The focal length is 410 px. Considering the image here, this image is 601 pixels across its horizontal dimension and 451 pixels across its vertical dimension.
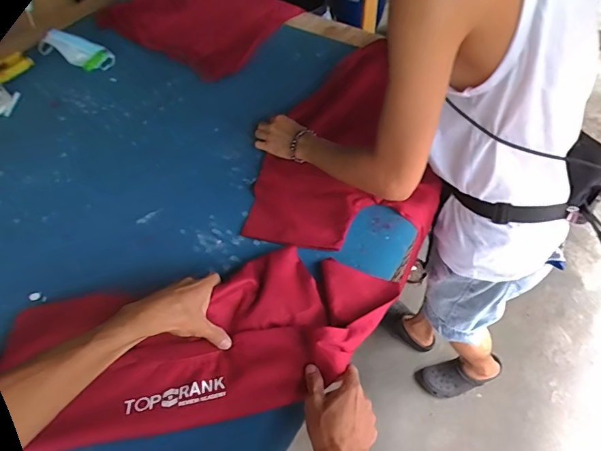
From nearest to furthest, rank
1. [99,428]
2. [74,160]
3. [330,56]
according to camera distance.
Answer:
[99,428]
[74,160]
[330,56]

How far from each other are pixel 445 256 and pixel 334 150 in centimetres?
32.0

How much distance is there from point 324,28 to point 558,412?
1.43 metres

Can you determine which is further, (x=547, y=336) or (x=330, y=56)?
(x=547, y=336)

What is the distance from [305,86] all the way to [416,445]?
1166 mm

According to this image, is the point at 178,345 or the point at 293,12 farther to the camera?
the point at 293,12

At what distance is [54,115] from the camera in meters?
0.93

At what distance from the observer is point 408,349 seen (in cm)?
144.8

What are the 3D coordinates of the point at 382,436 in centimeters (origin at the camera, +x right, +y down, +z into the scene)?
(26.9, 69.1, 133.1)

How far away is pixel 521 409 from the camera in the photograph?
1.35 meters

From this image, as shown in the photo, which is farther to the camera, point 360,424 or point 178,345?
point 178,345

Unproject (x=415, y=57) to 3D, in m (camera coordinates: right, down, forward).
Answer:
(0.141, -0.207, 0.500)

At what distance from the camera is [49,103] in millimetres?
957

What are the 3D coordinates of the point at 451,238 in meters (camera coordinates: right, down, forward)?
(0.295, 0.026, 0.794)

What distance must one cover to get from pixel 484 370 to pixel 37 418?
1238mm

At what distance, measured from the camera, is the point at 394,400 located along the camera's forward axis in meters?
1.37

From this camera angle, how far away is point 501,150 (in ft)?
2.02

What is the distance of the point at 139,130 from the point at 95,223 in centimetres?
26.4

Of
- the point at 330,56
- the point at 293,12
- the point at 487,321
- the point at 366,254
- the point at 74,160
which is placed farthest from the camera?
the point at 293,12

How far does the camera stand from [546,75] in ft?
1.73

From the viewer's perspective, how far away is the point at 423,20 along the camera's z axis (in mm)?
474

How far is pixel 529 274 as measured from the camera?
0.77 meters

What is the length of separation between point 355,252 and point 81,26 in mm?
1116
